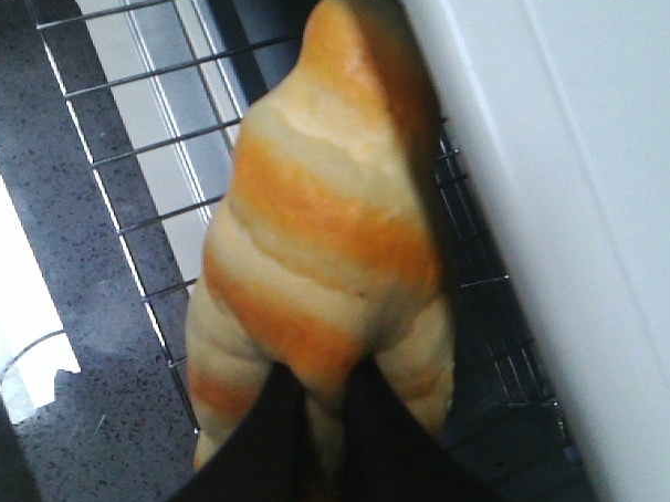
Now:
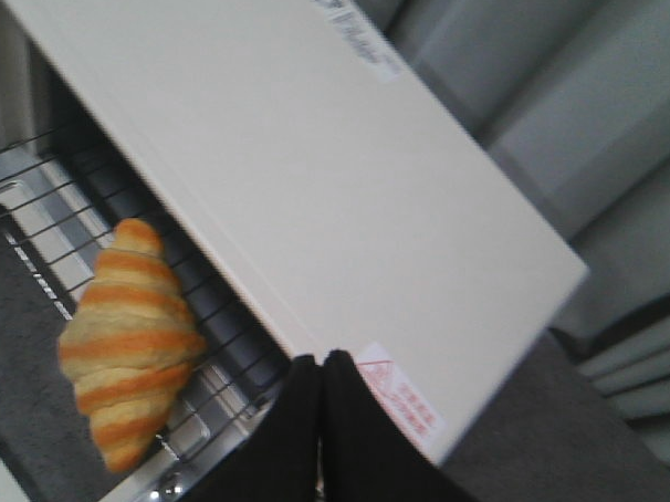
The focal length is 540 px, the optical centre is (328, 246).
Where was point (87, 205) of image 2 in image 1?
[220, 50]
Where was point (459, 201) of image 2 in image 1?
out of view
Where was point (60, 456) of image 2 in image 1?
[74, 460]
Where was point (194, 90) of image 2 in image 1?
out of view
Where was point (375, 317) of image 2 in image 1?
out of view
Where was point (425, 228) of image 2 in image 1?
out of view
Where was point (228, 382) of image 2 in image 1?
hidden
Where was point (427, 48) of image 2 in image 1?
out of view
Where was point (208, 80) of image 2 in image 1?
out of view
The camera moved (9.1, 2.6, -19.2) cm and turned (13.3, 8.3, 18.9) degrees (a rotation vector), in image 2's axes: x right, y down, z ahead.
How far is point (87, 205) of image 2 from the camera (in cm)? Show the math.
In image 1: (220, 50)
Lens distortion: small
With the camera's turn undone = (220, 50) rotated by (-13.3, -8.3, -18.9) degrees = (106, 233)
Shift in y = 233 − 205 = 28 px
Pixels from centre = 233 − 246 = -13 px
Depth = (focal length × move down − pixels from centre × move ahead) ÷ shift = (540 × 2.6 − (-13) × (-19.2)) ÷ 28 = (1404 − 249.6) ÷ 28 = 1154.4 ÷ 28 = 41.2 cm
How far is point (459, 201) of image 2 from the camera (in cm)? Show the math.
In image 1: out of view, so can't triangulate
Depth by eye ≈ 34.6 cm
